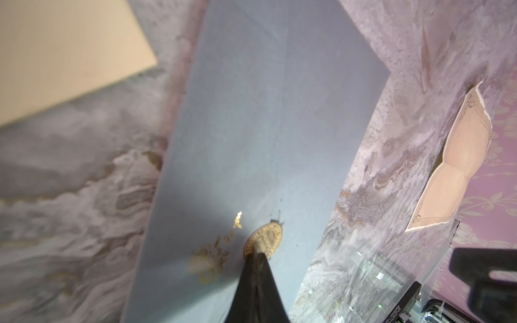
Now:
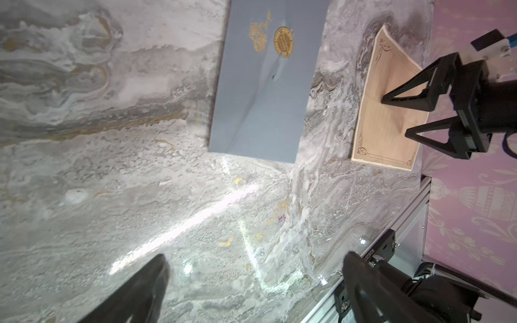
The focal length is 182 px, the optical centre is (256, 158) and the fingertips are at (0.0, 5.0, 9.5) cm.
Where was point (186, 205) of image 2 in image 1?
out of view
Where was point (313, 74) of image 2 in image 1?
[400, 155]
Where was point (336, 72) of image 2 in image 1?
[421, 144]
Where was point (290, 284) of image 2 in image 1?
out of view
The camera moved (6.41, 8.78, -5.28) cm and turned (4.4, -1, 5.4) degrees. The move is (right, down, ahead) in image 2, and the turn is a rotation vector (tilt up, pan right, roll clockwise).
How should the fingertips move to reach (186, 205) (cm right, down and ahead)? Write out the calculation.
In image 1: out of view, so can't triangulate
Depth by eye ≈ 16.1 cm
Right of the camera ≈ -6.2 cm
Down from the camera ≈ 3.9 cm
Offset = (right, down, depth) − fingertips = (-6.2, 3.9, 16.1) − (0.0, 5.0, 9.5) = (-6.2, -1.1, 6.6) cm
Is that point where the fingertips would close? no
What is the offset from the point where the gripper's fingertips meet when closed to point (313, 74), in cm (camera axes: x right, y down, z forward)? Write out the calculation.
In image 1: (400, 155)
Lens distortion: small
Without the rotation = (400, 155) rotated by (-4.4, 1, -5.4) degrees = (405, 155)
Shift in x = 405 − 313 = 92 px
Pixels from centre = 405 − 256 = 149 px
Depth = (focal length × move right − pixels from centre × move ahead) ÷ shift = (182 × 6.41 − 149 × (-5.28)) ÷ 92 = (1166.62 − (-786.72)) ÷ 92 = 1953.34 ÷ 92 = 21.2 cm
Right of the camera ≈ 6.7 cm
Down from the camera ≈ -9.3 cm
Offset = (right, down, depth) − fingertips = (6.7, -9.3, 21.2) − (0.0, 5.0, 9.5) = (6.7, -14.3, 11.7) cm
Is that point where the fingertips would close? no
